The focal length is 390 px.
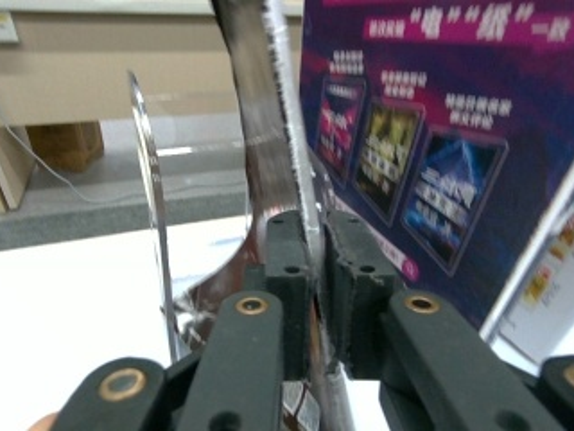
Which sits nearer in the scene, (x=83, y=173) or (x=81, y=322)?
(x=81, y=322)

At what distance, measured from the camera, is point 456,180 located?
18.7cm

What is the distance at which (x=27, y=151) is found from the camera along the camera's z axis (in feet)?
4.980

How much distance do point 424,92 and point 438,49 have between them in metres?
0.020

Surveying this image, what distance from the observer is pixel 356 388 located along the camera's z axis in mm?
230

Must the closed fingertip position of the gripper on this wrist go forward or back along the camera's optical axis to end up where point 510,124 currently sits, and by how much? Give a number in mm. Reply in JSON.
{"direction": "forward", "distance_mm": 46}

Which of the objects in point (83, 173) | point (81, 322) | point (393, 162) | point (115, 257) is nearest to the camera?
point (393, 162)

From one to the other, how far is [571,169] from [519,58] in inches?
1.87

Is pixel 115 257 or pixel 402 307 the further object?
pixel 115 257

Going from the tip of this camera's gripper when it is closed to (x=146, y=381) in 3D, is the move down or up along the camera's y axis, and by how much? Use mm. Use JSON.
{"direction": "down", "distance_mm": 17}

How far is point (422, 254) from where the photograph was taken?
0.213 metres

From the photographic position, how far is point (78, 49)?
120.6 cm

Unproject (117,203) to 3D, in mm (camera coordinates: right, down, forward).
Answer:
(-656, -45, 1493)

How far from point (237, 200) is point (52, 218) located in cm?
68.0

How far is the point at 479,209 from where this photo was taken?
0.177 meters

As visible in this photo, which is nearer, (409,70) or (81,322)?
(409,70)

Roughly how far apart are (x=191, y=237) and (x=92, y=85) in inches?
46.68

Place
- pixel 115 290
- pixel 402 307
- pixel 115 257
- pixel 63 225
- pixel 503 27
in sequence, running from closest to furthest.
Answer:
pixel 402 307, pixel 503 27, pixel 115 290, pixel 115 257, pixel 63 225

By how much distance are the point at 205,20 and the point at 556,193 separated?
4.452ft

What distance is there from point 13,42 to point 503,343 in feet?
4.687

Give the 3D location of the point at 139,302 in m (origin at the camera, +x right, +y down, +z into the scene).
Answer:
(-0.105, 0.061, 0.273)

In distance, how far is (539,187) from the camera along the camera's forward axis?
153 millimetres

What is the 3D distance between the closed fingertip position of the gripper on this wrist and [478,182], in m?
0.103

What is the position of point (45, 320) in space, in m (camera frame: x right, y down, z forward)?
(-0.160, 0.069, 0.253)

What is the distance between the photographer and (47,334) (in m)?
0.245

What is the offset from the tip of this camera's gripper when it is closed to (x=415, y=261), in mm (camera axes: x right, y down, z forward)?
(64, 18, 105)

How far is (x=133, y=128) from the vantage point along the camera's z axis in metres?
2.084
